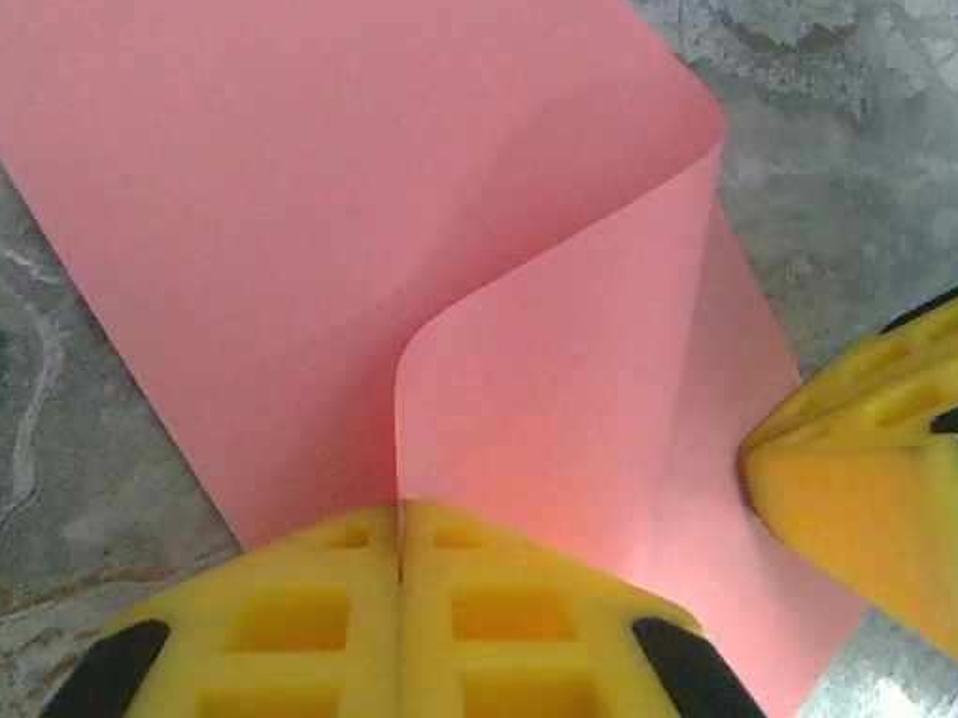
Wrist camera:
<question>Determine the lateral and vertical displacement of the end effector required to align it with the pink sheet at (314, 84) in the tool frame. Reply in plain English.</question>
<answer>In the tool frame, pointing the fingers straight at the pink sheet at (314, 84) calls for a shift of 1.1 centimetres left and 5.1 centimetres up.</answer>
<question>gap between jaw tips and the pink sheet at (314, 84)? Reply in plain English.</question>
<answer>The gap between the jaw tips and the pink sheet at (314, 84) is about 6.1 centimetres.</answer>
